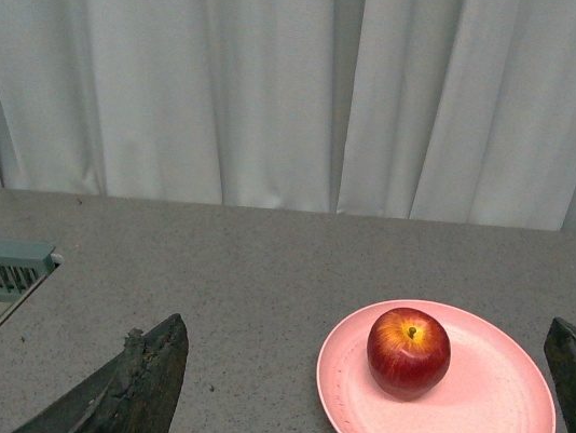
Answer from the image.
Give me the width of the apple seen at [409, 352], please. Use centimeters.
8.1 cm

